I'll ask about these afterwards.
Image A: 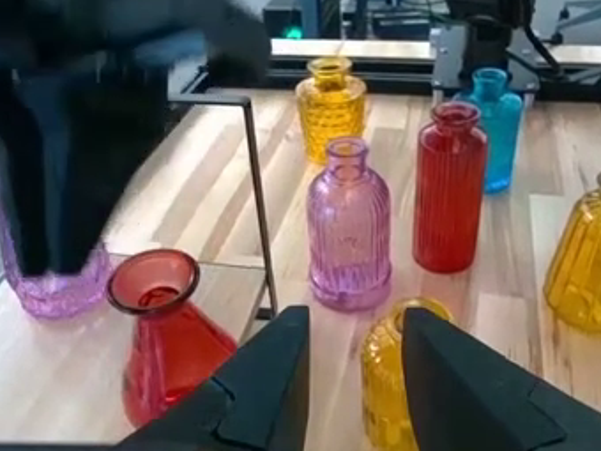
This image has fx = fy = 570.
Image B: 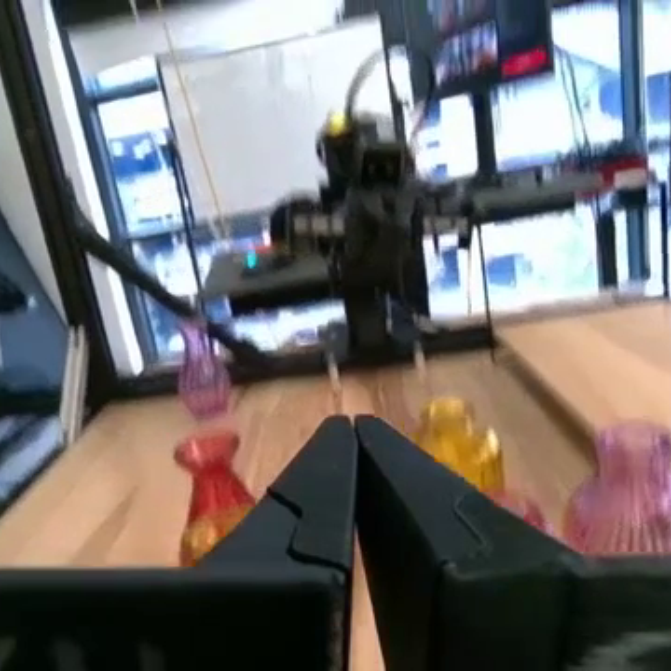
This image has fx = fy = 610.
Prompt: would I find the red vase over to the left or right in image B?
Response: left

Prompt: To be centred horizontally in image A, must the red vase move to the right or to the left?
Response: left

